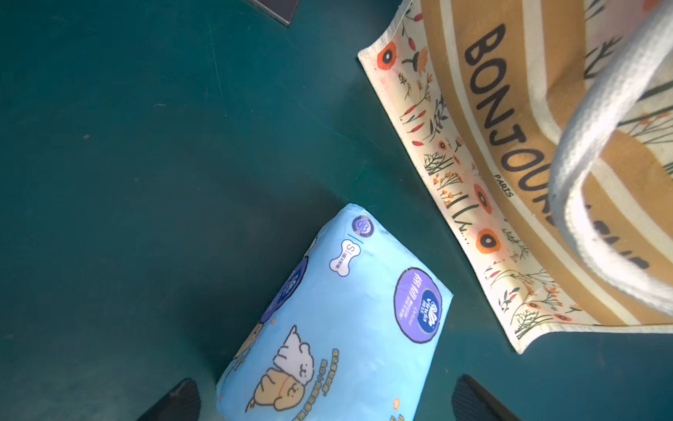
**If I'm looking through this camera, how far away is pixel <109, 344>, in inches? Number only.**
5.2

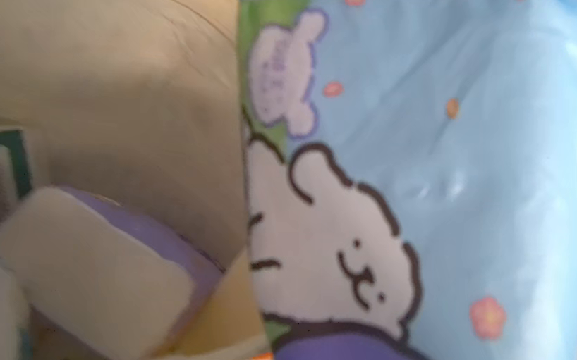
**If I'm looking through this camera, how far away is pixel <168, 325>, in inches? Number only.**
11.8

